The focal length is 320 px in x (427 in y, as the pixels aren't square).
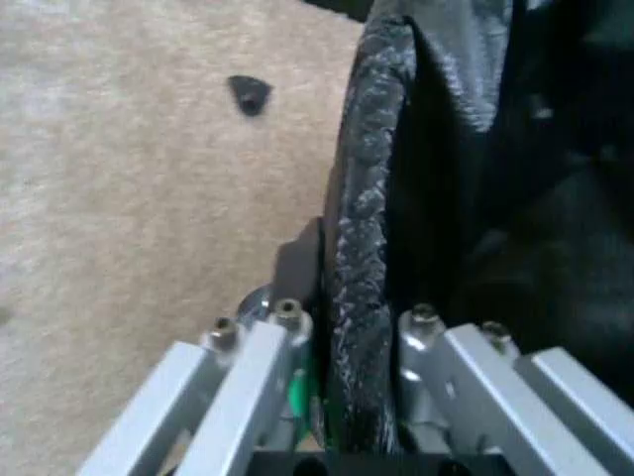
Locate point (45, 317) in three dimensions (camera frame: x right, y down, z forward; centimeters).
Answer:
(-21.5, 4.6, 25.3)

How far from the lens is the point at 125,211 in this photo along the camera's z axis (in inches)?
11.50

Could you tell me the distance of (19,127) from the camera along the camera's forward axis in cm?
27.4

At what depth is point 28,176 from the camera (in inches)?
10.61

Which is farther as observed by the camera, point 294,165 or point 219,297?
point 294,165

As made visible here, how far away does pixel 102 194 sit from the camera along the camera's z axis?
288 millimetres

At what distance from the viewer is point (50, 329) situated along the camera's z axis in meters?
0.252

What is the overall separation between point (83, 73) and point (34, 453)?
246 mm

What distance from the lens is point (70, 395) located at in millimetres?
247

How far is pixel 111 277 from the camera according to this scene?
277 millimetres

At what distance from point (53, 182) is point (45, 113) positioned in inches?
1.99

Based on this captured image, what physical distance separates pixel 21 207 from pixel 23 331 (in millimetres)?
77

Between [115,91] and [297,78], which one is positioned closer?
[115,91]

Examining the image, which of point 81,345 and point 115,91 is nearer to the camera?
point 81,345

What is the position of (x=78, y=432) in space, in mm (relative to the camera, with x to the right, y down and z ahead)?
(-181, 110, 243)

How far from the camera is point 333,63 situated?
422 mm

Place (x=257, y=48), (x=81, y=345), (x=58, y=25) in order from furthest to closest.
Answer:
1. (x=257, y=48)
2. (x=58, y=25)
3. (x=81, y=345)

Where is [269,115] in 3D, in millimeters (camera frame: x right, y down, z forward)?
(-52, -108, 370)

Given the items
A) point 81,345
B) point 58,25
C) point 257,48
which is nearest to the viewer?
point 81,345

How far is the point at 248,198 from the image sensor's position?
13.38 inches

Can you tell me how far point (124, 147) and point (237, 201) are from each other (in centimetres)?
11.2

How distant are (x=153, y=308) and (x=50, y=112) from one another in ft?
0.532

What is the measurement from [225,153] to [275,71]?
0.346ft
